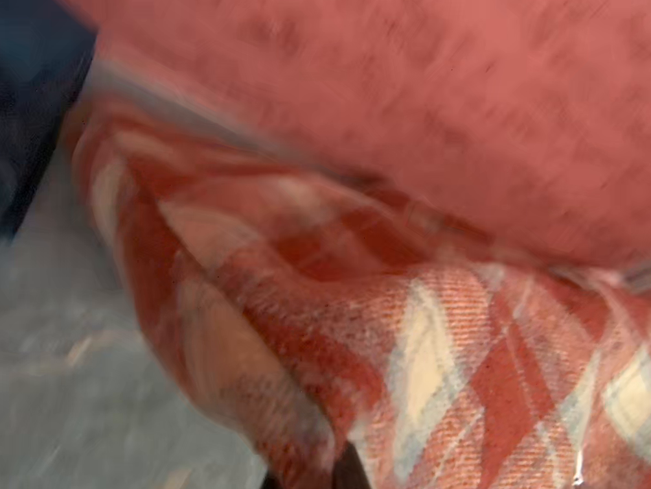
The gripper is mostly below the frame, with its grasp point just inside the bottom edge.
| fingertips → the plaid cloth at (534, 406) | 5.2 inches |
